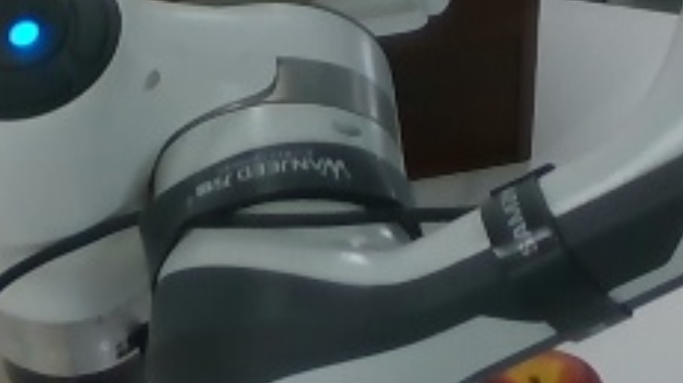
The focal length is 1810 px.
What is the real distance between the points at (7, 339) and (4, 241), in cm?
8.6
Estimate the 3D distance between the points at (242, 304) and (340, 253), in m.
0.037
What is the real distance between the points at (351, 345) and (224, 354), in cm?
4.2
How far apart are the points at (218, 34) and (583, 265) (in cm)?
15.6
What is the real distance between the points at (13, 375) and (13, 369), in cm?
0.6
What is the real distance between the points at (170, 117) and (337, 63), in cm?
6.4
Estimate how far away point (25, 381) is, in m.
0.787
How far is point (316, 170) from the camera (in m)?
0.626
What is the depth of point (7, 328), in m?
0.730
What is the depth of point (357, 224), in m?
0.618
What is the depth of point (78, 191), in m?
0.643
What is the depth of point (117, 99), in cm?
62.4
